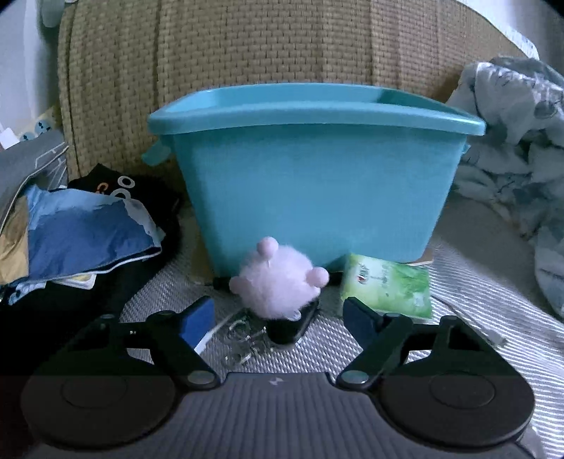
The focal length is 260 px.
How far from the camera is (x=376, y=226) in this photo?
0.673 feet

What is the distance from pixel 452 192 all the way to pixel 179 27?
18.70 inches

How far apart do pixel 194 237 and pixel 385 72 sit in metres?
0.388

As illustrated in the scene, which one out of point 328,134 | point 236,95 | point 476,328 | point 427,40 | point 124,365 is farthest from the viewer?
point 427,40

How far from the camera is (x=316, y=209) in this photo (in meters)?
0.188

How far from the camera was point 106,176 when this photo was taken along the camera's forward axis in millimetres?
293

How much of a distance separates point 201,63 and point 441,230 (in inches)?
15.80

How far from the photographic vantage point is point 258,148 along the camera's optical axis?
0.152 meters

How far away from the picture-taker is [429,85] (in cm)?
36.1

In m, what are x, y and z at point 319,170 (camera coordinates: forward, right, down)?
(0.167, 0.026, -0.043)

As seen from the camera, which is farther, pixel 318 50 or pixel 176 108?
pixel 318 50

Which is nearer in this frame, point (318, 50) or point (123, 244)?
point (123, 244)

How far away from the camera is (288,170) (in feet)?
0.540

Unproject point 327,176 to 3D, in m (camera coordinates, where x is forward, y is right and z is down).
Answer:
(0.170, 0.032, -0.040)

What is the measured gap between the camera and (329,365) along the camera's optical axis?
16.5 centimetres

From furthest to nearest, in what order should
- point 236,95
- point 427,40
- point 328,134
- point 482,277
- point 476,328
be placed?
1. point 427,40
2. point 236,95
3. point 482,277
4. point 476,328
5. point 328,134

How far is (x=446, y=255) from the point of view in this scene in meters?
0.252

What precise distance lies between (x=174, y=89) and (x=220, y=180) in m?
0.264

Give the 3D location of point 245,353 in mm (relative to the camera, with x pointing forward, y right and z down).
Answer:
(176, -24, 84)

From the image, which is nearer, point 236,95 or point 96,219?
point 96,219

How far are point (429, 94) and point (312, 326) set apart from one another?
0.445m

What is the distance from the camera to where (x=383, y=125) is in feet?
0.457

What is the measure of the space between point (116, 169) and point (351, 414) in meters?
0.448
